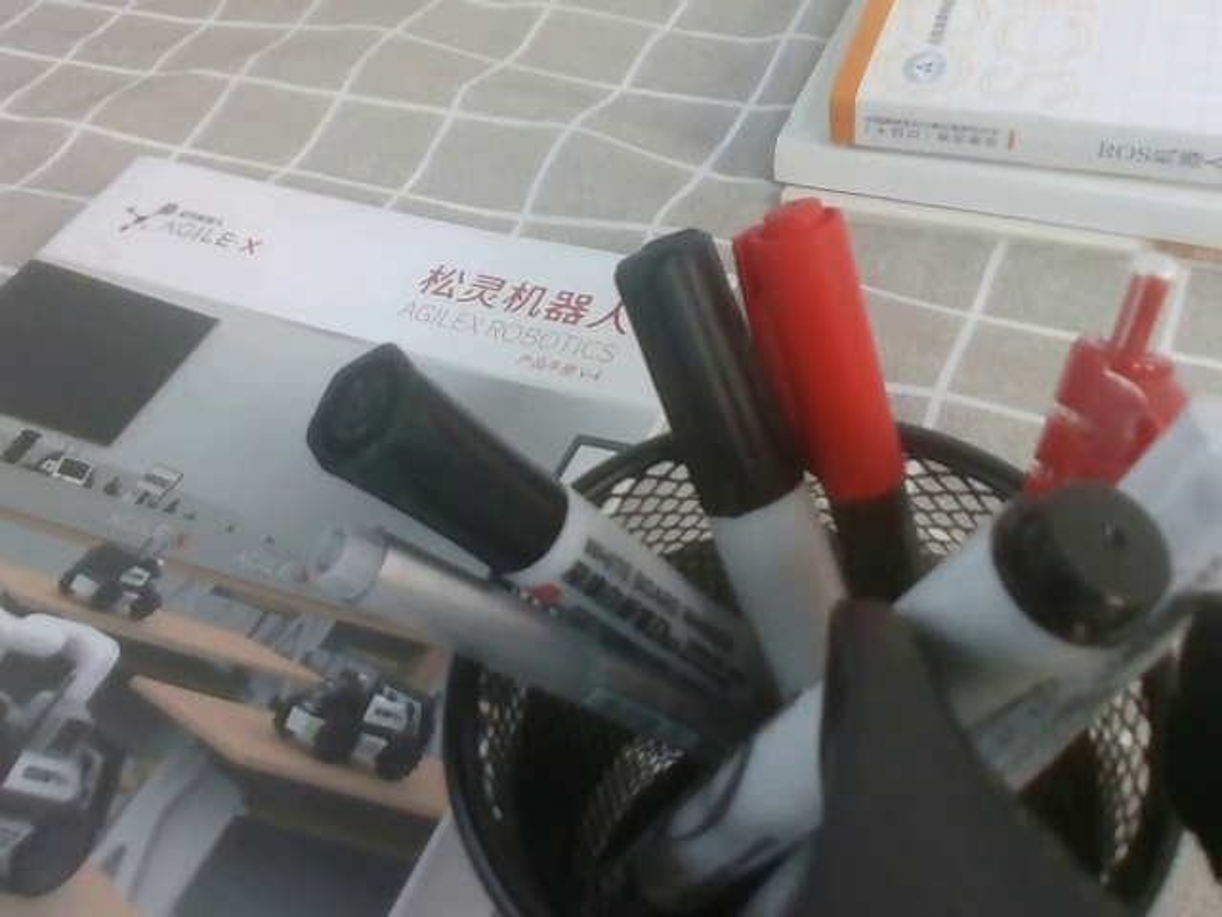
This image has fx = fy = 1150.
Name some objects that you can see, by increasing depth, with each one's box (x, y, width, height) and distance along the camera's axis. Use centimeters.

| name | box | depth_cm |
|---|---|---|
| black capped marker | [307, 344, 462, 359] | 12.5 |
| red pen | [1025, 252, 165, 241] | 13.4 |
| red pen | [735, 201, 189, 399] | 14.7 |
| black capped marker | [615, 229, 231, 470] | 15.5 |
| white orange book | [829, 0, 393, 187] | 30.7 |

